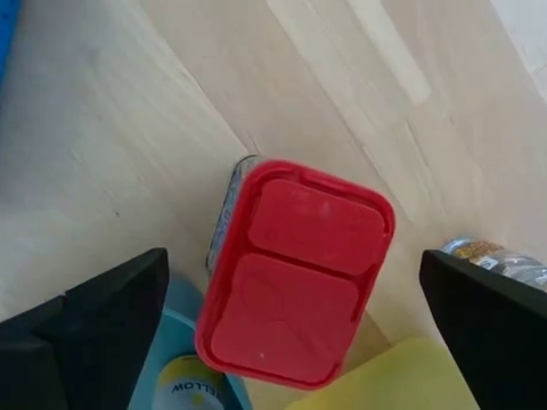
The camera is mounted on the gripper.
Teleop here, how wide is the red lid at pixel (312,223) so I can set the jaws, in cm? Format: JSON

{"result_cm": 4.6}

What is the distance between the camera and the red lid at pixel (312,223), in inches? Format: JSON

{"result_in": 4.2}

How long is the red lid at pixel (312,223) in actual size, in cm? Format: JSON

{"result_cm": 6.4}

